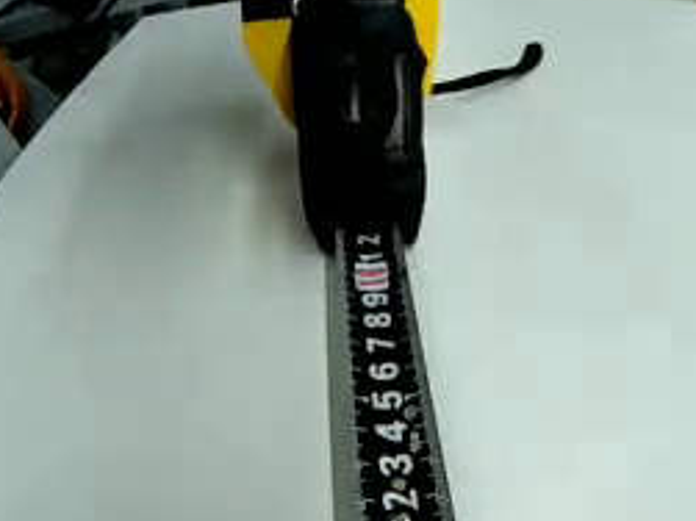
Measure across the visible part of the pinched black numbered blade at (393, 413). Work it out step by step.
True size: about 2.5 cm
Edge pixels: (335, 424), (430, 407)
Apparent size = sqrt((430 - 335)^2 + (424 - 407)^2) = 97 px
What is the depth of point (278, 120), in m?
0.300
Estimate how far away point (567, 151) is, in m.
0.274
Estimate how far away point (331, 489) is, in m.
0.143
